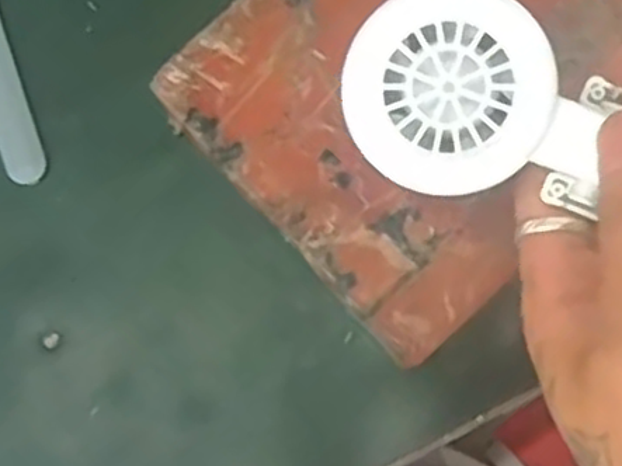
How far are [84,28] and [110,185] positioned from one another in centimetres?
6.3

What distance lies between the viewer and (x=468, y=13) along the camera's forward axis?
9.46 inches

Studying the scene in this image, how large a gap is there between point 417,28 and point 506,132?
36mm

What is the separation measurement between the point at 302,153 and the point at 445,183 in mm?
65

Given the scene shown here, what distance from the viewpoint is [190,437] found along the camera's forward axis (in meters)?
0.321

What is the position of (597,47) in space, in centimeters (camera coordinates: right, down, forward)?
(9.6, -6.2, 30.2)

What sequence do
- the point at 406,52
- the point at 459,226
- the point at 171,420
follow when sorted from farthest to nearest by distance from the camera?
the point at 171,420 > the point at 459,226 > the point at 406,52

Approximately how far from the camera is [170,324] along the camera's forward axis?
12.95 inches

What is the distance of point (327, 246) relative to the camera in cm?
29.2

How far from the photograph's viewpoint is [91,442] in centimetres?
32.2

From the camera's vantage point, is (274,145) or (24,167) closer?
(274,145)

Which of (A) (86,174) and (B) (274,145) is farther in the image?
(A) (86,174)

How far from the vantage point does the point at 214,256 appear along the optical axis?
33.4cm

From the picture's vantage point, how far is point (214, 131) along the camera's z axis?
29.9cm

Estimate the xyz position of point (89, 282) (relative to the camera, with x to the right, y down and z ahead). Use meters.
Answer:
(-0.081, 0.018, 0.331)

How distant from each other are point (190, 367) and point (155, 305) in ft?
0.085

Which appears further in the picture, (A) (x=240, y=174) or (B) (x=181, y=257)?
(B) (x=181, y=257)

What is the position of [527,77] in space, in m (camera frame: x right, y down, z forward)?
(0.057, -0.041, 0.239)

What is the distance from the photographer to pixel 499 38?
23.9 cm

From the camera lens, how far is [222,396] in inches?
12.75

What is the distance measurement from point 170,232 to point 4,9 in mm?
109

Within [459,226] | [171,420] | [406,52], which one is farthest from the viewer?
[171,420]

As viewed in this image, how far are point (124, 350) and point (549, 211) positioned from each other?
158 mm
